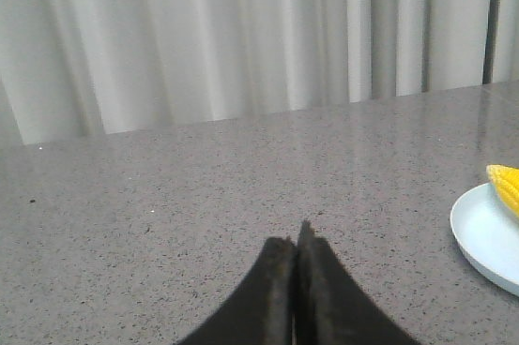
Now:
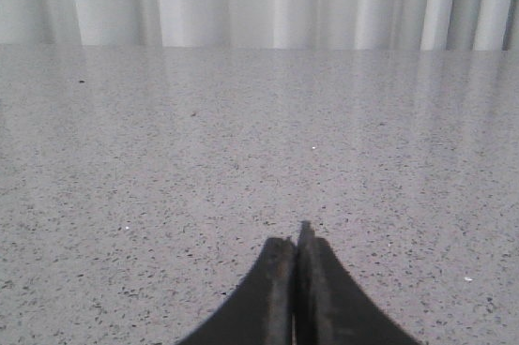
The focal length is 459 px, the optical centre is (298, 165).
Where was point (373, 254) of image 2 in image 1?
out of view
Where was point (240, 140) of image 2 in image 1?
[196, 253]
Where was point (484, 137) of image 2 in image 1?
[410, 213]
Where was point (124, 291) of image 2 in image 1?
out of view
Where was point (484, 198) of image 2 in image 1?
[413, 291]
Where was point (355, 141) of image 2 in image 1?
hidden
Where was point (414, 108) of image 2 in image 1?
[348, 184]
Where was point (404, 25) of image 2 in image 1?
[331, 81]
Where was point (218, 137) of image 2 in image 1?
[175, 254]
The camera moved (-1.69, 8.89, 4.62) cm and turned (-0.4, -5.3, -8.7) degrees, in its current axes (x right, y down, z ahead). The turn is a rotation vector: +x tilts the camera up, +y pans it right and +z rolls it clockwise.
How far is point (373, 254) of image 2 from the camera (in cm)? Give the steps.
In image 1: out of view, so can't triangulate
Depth by eye ≈ 25.2 cm
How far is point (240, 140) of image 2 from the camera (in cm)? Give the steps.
In image 1: (196, 253)
Lens distortion: small
Without the rotation = (196, 253) rotated by (0.4, 5.3, 8.7) degrees = (228, 235)
Shift in y = 235 - 140 = 95 px
Pixels from centre = 235 - 165 = 70 px
Depth = (focal length × move down - pixels from centre × move ahead) / shift = (459 × 8.89 - 70 × 4.62) / 95 = (4080.51 - 323.4) / 95 = 3757.11 / 95 = 39.5 cm
